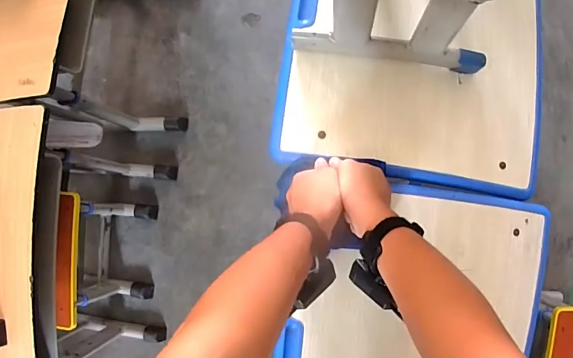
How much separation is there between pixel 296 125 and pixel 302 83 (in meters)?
0.062

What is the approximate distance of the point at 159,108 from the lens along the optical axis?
1407mm

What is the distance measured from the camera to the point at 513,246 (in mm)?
561

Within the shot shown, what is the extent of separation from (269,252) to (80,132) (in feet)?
2.387

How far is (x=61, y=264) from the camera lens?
0.912 metres

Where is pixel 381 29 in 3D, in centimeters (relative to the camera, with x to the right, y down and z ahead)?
(13.5, -22.8, 60.1)

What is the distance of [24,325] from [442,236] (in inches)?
27.35

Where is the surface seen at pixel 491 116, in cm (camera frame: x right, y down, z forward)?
(29.8, -10.4, 57.9)

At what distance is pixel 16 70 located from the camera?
2.125 ft

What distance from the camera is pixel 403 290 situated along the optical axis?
36.6 centimetres

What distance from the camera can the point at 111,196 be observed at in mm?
1392

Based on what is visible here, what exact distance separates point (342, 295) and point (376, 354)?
0.098 meters

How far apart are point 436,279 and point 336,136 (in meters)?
0.296

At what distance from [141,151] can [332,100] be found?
93.8 centimetres

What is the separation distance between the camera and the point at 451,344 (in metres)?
0.287

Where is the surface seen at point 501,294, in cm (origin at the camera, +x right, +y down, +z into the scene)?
(31.7, 16.0, 55.7)

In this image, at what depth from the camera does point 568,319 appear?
0.835 metres

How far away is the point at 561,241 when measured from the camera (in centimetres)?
123.7
